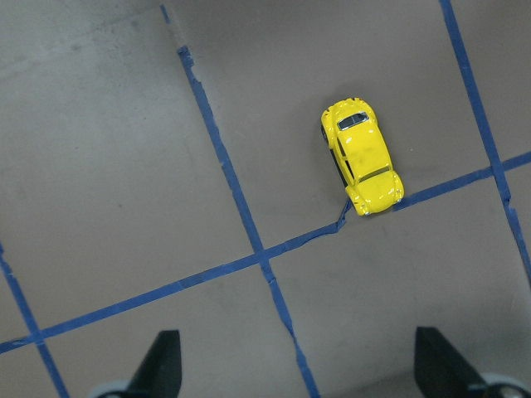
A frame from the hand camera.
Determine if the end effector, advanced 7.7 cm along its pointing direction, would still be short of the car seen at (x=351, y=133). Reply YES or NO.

YES

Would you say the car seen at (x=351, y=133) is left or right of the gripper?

From what I can see, right.

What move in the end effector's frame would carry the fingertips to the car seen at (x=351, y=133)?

You'd move 5.9 cm to the right, 9.9 cm up and 17.8 cm forward.

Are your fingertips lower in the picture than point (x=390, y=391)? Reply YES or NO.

NO.

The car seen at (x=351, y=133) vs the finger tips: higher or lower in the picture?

The car seen at (x=351, y=133) is higher in the picture.

